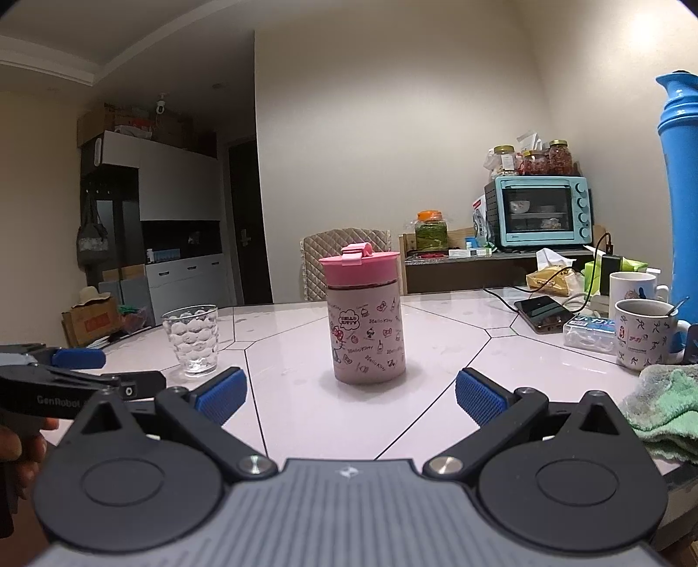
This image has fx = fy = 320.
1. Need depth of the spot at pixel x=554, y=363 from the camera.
roughly 32.7 centimetres
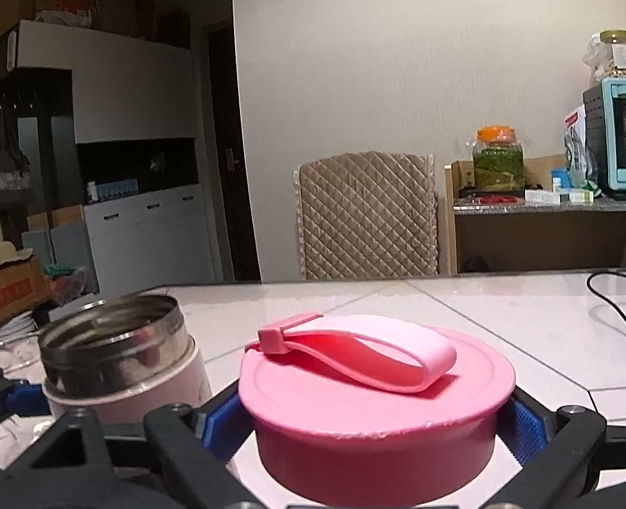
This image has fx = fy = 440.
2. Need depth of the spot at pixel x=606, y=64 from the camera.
roughly 90.0 centimetres
